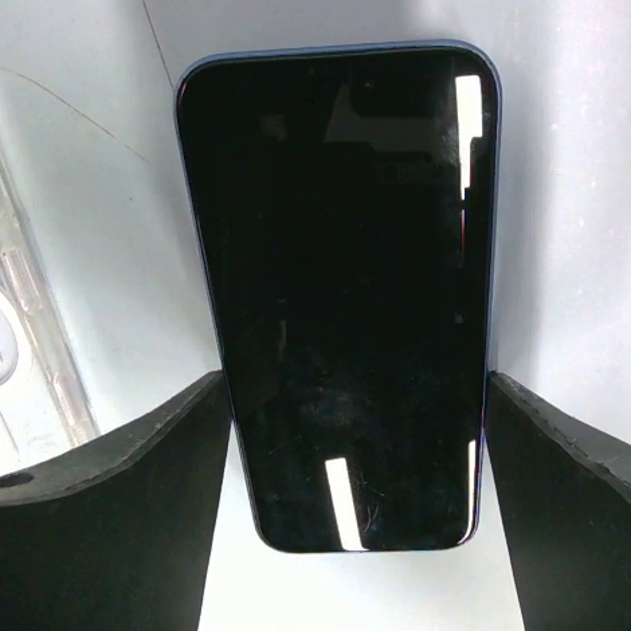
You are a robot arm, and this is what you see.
Grasp planning: width of the phone? Give it in cm. A rough figure will do.
Answer:
7cm
what depth is the phone at
Give it in cm. A rough figure will do.
Answer:
12cm
